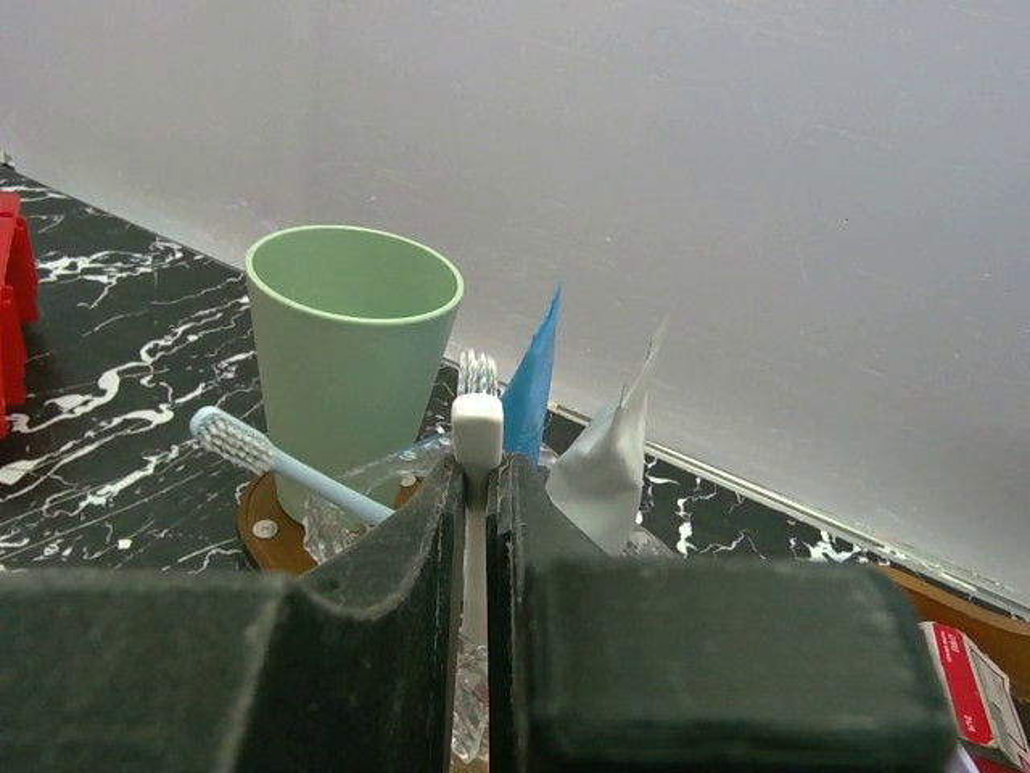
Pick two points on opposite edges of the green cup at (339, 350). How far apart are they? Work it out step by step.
True span ~ 7.5 cm
Opposite edges: (256, 350), (443, 350)
Span in pixels = 443 - 256 = 187 px
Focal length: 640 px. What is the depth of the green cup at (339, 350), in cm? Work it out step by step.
Depth = focal length * true span / span in pixels = 640 * 7.5 / 187 = 25.7 cm
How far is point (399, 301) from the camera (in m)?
0.296
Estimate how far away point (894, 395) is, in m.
0.427
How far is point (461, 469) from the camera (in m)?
0.128
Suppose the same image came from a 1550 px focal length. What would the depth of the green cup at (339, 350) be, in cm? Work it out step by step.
Depth = focal length * true span / span in pixels = 1550 * 7.5 / 187 = 62.2 cm
